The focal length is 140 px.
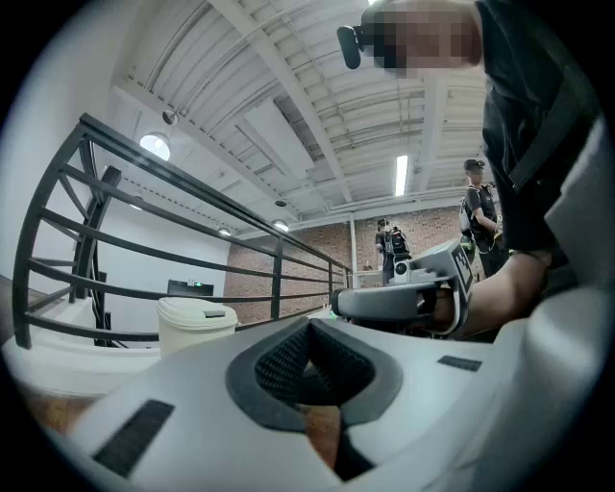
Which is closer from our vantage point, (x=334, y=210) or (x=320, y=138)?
(x=320, y=138)

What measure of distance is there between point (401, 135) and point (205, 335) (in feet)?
13.572

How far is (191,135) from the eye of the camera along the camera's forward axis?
205.7 centimetres

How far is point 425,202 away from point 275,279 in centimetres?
565.1

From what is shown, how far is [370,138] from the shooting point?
105.08 inches

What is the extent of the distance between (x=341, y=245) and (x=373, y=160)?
2902 mm

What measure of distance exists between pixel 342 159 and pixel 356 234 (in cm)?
264.9

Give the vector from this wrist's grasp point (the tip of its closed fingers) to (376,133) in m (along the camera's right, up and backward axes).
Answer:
(1.444, 2.433, -2.388)

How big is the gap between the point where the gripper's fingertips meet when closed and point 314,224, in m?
5.523

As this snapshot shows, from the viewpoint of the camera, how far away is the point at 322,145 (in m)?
2.690

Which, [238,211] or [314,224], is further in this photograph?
[314,224]

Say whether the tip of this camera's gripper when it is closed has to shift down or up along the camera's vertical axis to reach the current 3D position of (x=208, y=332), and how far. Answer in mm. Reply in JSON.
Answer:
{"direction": "down", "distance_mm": 243}

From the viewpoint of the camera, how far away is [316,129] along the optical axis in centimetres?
231.3

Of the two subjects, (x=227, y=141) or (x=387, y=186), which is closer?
(x=227, y=141)

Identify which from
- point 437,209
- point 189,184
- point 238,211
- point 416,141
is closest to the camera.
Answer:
point 189,184

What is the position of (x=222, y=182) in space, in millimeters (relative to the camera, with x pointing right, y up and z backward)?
(-2616, 1888, -3858)

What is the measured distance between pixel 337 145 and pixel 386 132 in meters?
1.131

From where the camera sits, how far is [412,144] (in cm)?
256.4

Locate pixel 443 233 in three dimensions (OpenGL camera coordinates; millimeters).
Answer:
(4470, 361, -3779)

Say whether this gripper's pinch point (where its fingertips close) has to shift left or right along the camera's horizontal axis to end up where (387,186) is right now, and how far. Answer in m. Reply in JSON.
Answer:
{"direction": "right", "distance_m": 2.563}

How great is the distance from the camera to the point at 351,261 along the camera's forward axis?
4.781 metres

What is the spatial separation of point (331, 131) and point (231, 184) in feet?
10.677

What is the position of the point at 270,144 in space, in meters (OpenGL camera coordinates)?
(-0.742, 1.953, -2.479)

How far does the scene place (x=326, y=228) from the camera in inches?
218.69

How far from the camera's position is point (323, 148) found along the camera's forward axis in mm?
2755

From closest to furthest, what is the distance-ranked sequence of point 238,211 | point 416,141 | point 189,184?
point 189,184
point 238,211
point 416,141

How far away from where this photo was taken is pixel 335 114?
7.258ft
